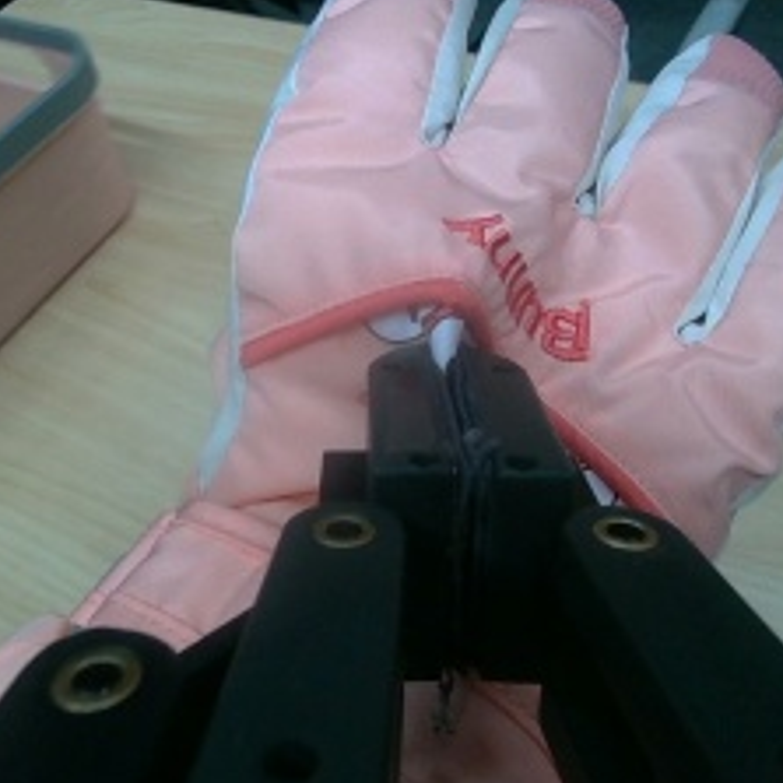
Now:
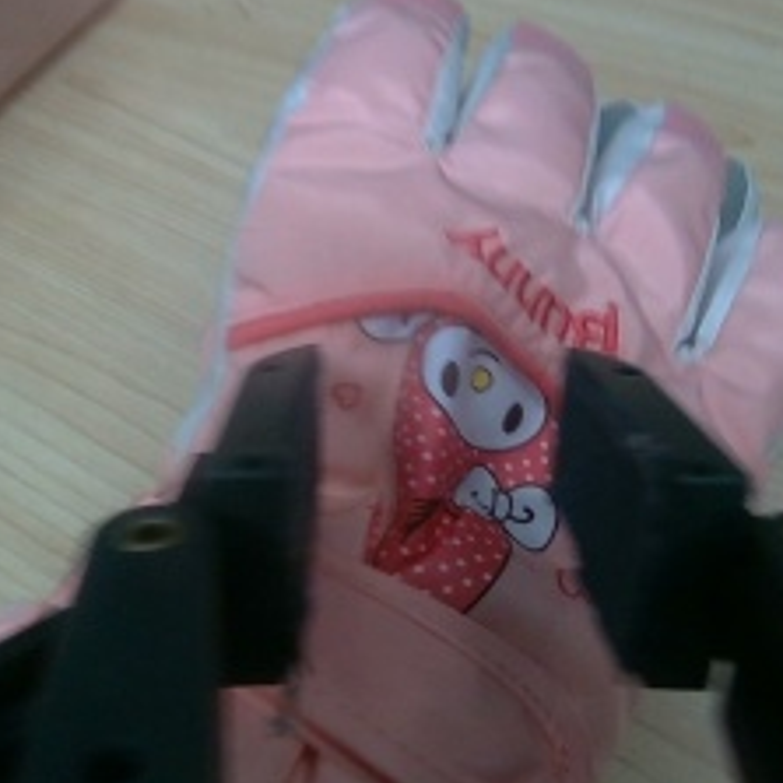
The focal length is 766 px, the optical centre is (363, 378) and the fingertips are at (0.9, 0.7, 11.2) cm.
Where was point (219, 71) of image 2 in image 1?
[205, 277]
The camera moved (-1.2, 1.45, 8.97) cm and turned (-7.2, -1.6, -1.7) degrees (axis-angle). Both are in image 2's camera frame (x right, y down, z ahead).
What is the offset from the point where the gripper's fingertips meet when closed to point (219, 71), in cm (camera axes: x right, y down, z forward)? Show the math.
Match in image 1: (205, 277)
Lens distortion: small
With the camera's turn undone = (205, 277) rotated by (7.2, 1.6, 1.7) degrees = (228, 173)
Shift in y = 173 - 71 = 102 px
Pixels from centre = 173 - 378 = -205 px
Depth = (focal length × move down - pixels from centre × move ahead) / shift = (766 × 1.45 - (-205) × 8.97) / 102 = (1110.7 - (-1838.85)) / 102 = 2949.55 / 102 = 28.9 cm
Right of the camera = (x - centre x) × depth / focal length = (219 - 363) × 28.9 / 766 = -5.4 cm
Down from the camera = (y - centre y) × depth / focal length = (71 - 378) × 28.9 / 766 = -11.6 cm
From the fingertips = (right, down, depth) - fingertips = (-5.4, -11.6, 28.9) - (0.9, 0.7, 11.2) = (-6.3, -12.3, 17.7) cm
Between the fingers? no
